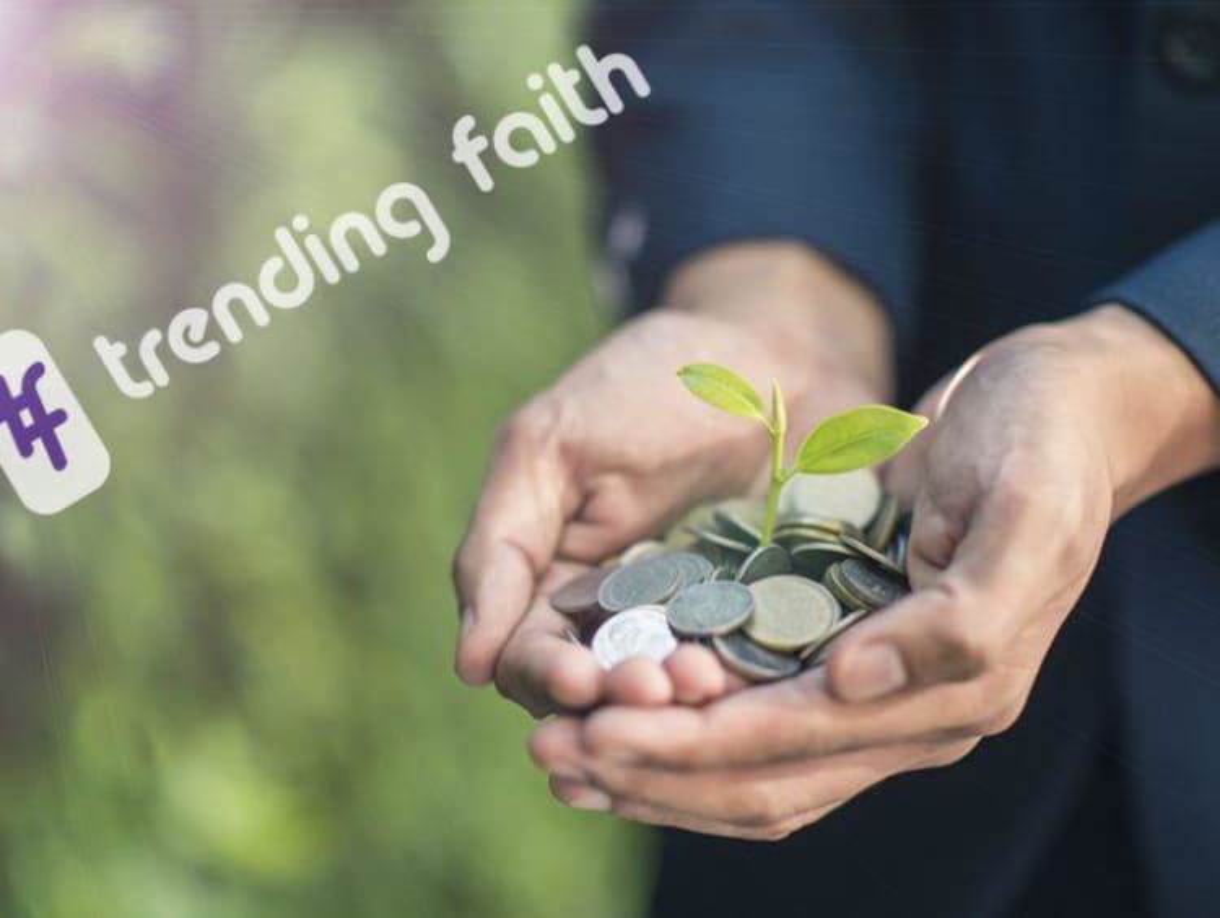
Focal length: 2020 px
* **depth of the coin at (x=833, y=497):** 0.545m
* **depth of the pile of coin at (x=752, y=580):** 0.503m
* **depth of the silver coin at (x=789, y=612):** 0.480m
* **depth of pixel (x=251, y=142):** 0.637m
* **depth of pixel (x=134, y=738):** 0.641m
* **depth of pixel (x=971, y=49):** 0.581m
